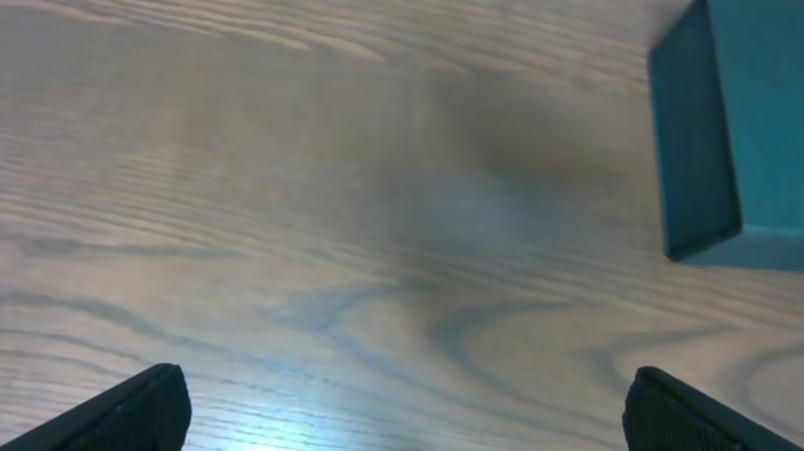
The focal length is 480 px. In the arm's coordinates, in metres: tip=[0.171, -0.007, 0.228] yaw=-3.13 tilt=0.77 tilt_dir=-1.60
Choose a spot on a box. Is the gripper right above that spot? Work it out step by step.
Box: at (760, 58)
Where the gripper would land: (386, 381)
Offset right in the image ≈ 0.241 m
Offset up in the image ≈ 0.204 m
Image right, in the arm's axes = (cos(yaw), sin(yaw)) = (cos(-3.13), sin(-3.13)) = (-1.000, -0.012)
Image up, in the arm's axes = (-sin(yaw), cos(yaw)) = (0.012, -1.000)
Move = offset right × image right + offset up × image up = 0.241 × (-1.000, -0.012) + 0.204 × (0.012, -1.000) = (-0.239, -0.207) m
Goal = tip + move = (0.171, -0.007) + (-0.239, -0.207) = (-0.068, -0.214) m
Distance to move = √((-0.239)² + (-0.207)²) = 0.316 m
Lined up (within 0.02 m)? 0.316 ≥ 0.02, so no
